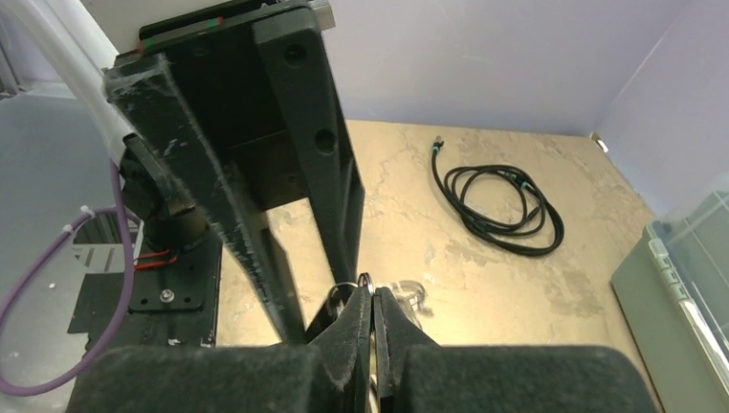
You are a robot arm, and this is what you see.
### How far back from point (99, 379) is point (98, 327) along the optical axis? (Unit: cm)
About 36.4 centimeters further away.

### Estimate depth: point (551, 36). (Unit: cm)
It's about 70.1 centimeters away.

### Could you estimate how far point (358, 195) is from the camera? (Unit: cm)
Estimated at 21.0 centimeters.

### What's the depth to point (48, 23)? (Unit: cm)
It's 35.6 centimeters away.

### What's the distance between point (99, 379) and point (432, 237)? (Unit: cm)
Close to 54.8 centimeters.

